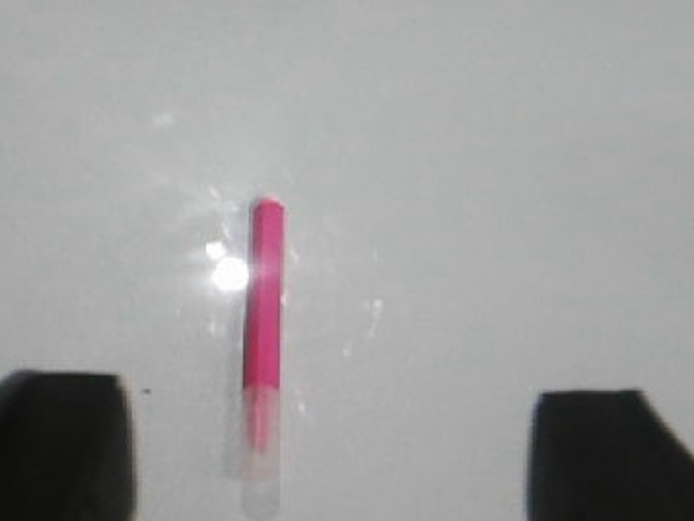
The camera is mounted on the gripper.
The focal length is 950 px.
Query: what depth is the point at [92, 80] at
Answer in a sentence.
Result: The picture puts the point at [92, 80] at a depth of 0.481 m.
Query: Would the point at [140, 201] be more than 0.2 m from the camera in this shot? Reply YES or NO.
Result: YES
Query: Tell me the distance from the viewpoint to the point at [391, 492]. Answer in a sentence.
Result: Seen from the camera, the point at [391, 492] lies at a depth of 0.380 m.
Query: Looking at this photo, would you say the point at [479, 133] is nearer to the camera than the point at [164, 348]? Reply YES or NO.
Result: NO
